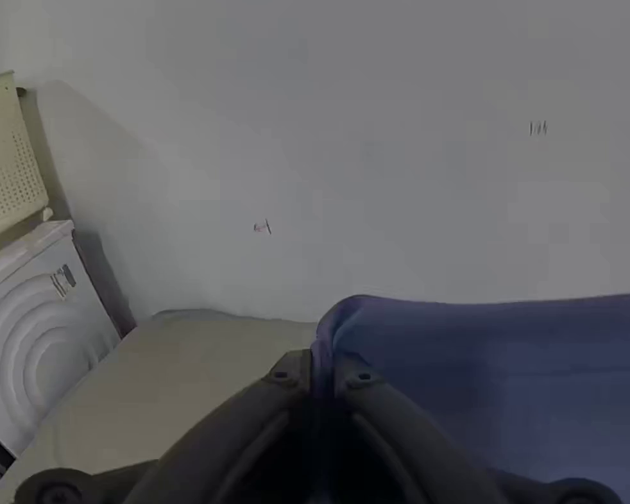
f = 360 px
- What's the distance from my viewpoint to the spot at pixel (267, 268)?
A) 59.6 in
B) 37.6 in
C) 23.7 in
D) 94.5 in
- B)
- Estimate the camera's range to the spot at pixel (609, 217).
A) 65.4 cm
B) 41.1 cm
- A)
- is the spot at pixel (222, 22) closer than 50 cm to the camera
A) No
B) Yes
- A)
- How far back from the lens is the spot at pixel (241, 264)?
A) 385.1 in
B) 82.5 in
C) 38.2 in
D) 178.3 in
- C)
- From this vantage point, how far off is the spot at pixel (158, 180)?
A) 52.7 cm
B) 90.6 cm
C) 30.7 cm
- B)
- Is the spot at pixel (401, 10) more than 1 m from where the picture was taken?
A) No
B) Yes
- A)
